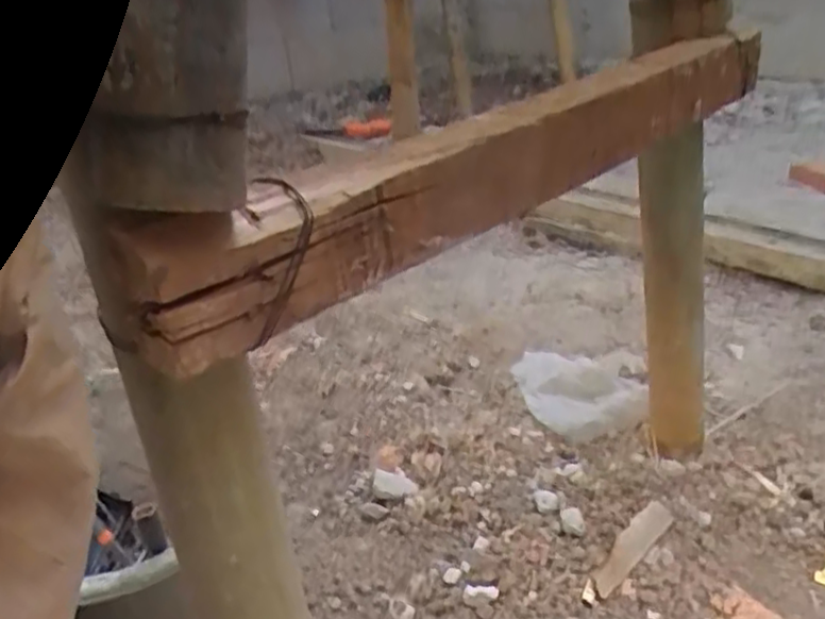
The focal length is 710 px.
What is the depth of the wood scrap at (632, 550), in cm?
67.5
